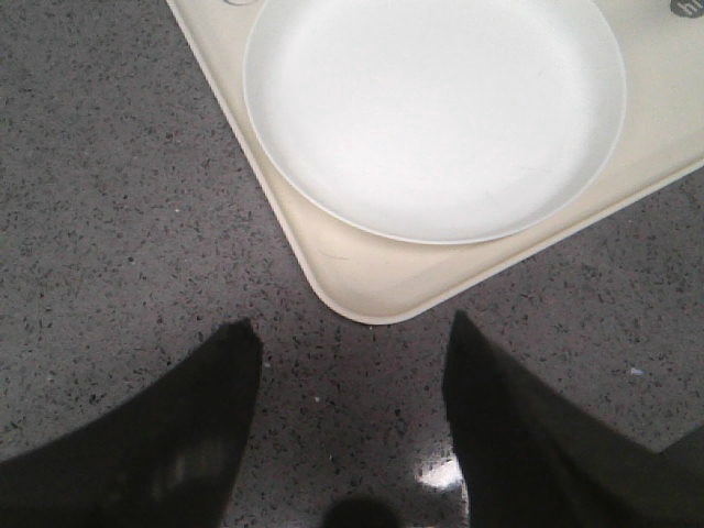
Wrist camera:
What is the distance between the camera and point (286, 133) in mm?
269 mm

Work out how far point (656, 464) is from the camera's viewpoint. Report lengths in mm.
70 mm

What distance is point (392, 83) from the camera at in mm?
283 mm

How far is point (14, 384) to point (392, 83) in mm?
224 mm

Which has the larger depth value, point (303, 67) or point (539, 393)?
Point (303, 67)

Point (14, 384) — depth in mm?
230 mm

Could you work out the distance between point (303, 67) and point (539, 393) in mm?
236 mm

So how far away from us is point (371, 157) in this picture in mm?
267 mm

